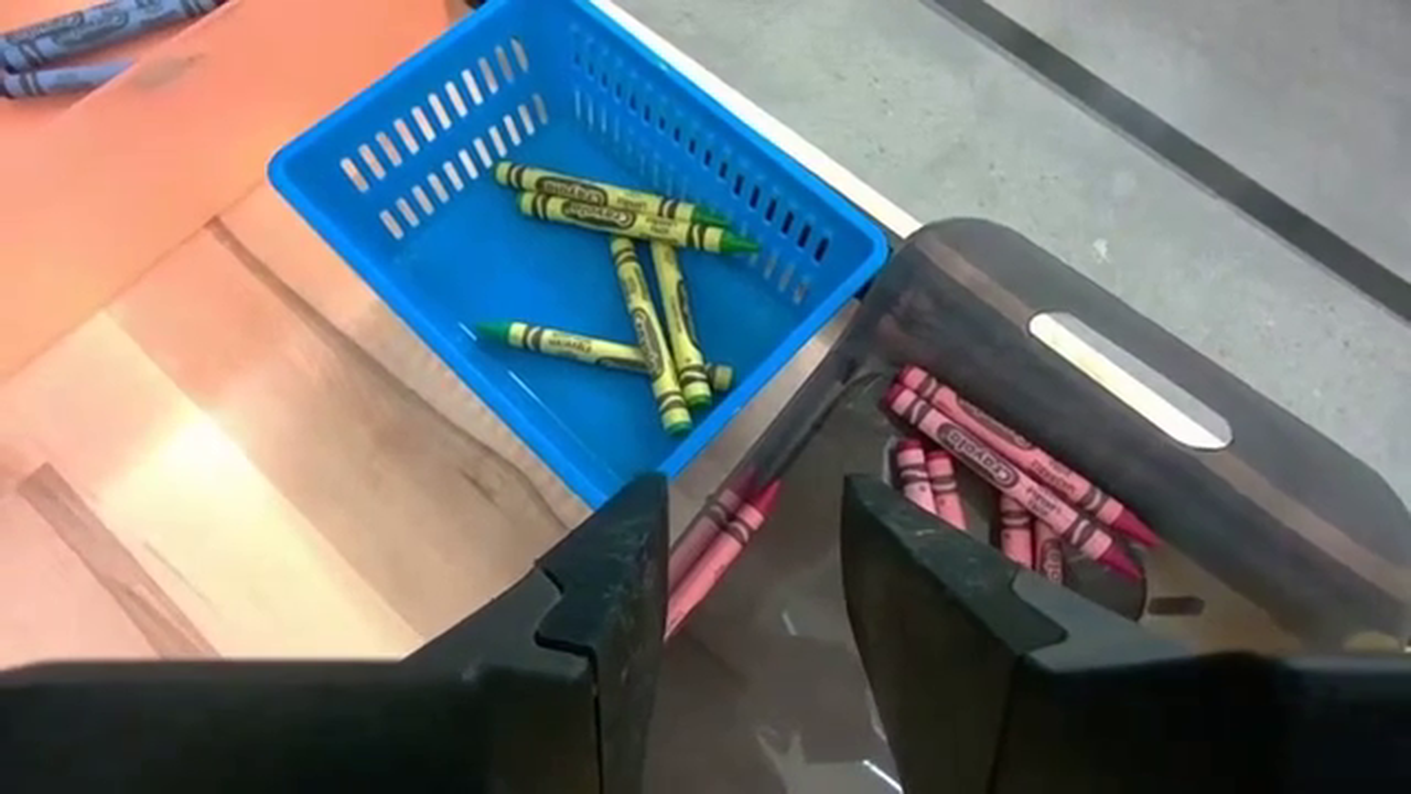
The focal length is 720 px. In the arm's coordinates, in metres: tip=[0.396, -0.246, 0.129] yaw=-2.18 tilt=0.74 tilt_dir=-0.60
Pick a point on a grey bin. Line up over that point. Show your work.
Grey bin: pixel (1147, 477)
Spot straight below the gripper: (741, 601)
Offset right in the image ≈ 0.121 m
Offset up in the image ≈ 0.033 m
Image right, in the arm's axes = (cos(yaw), sin(yaw)) = (cos(-2.18), sin(-2.18)) = (-0.572, -0.820)
Image up, in the arm's axes = (-sin(yaw), cos(yaw)) = (0.820, -0.572)
Move = offset right * image right + offset up * image up = 0.121 * (-0.572, -0.820) + 0.033 * (0.820, -0.572) = (-0.042, -0.118) m
Target = tip + move = (0.396, -0.246) + (-0.042, -0.118) = (0.354, -0.364) m
Distance to move = sqrt((-0.042)^2 + (-0.118)^2) = 0.125 m
Lined up before moving (within 0.02 m)? 0.125 >= 0.02, so no
